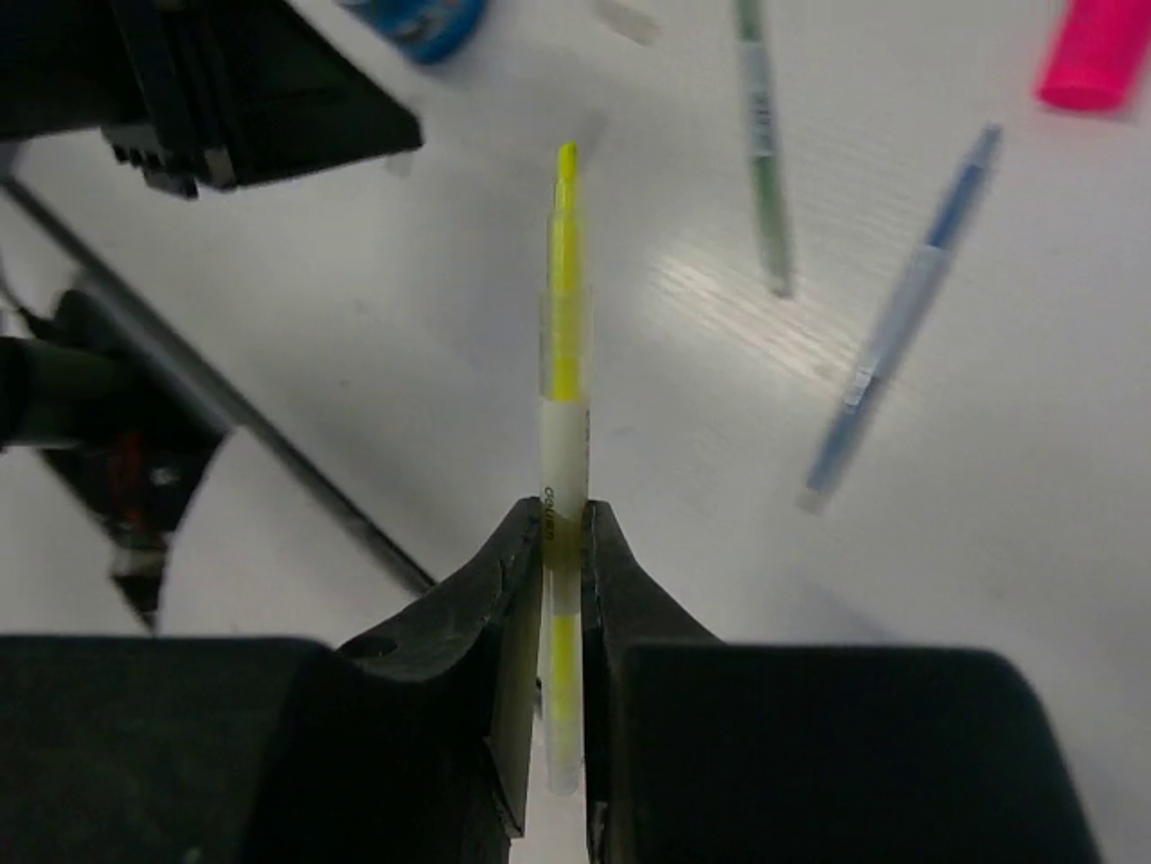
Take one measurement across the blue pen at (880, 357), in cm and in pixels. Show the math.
True span ≈ 14.1 cm
Endpoints: (811, 492), (999, 128)
Apparent span = √((999 - 811)² + (492 - 128)²) = 410 px
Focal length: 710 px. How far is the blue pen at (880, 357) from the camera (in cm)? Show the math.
Depth = focal length × true span / apparent span = 710 × 14.1 / 410 = 24.4 cm
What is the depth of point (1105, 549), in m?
0.216
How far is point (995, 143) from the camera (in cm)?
23.9
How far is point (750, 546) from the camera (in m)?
0.265
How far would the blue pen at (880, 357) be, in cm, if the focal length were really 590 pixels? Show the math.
Depth = focal length × true span / apparent span = 590 × 14.1 / 410 = 20.3 cm
